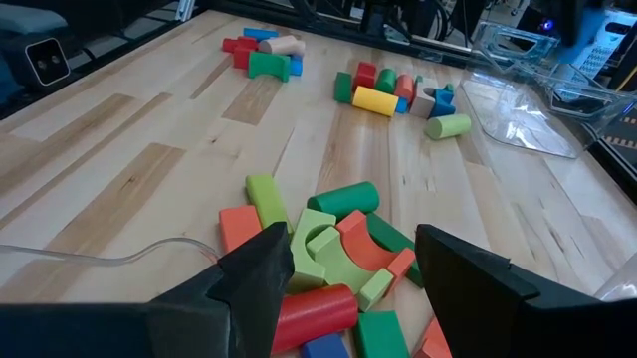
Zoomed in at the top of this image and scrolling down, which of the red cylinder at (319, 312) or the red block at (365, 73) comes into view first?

The red block.

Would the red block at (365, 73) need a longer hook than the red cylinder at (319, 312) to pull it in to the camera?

Yes.

